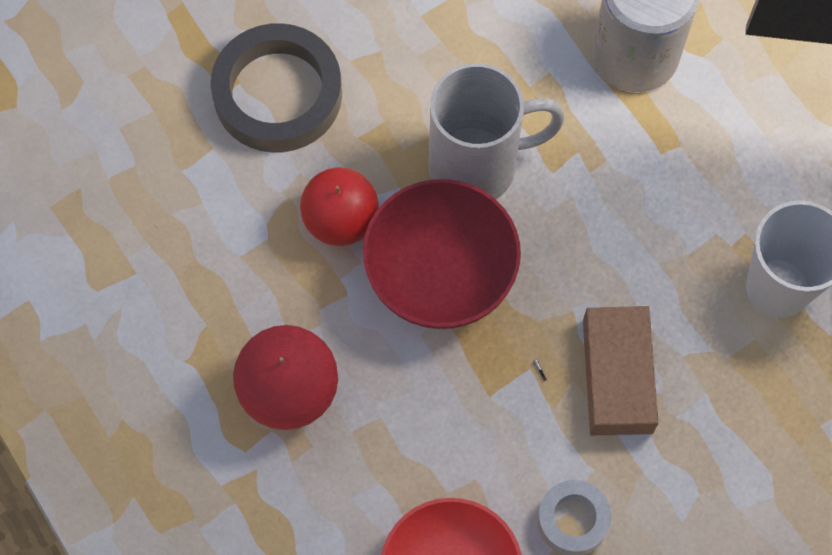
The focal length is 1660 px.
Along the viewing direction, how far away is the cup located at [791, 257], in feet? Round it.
4 feet
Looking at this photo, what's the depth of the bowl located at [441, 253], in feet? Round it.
4 feet
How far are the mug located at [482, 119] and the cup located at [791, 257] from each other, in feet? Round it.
1 foot
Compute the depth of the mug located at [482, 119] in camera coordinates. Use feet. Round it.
4 feet
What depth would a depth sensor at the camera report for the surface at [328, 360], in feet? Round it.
4 feet
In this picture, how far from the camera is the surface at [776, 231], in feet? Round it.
4 feet
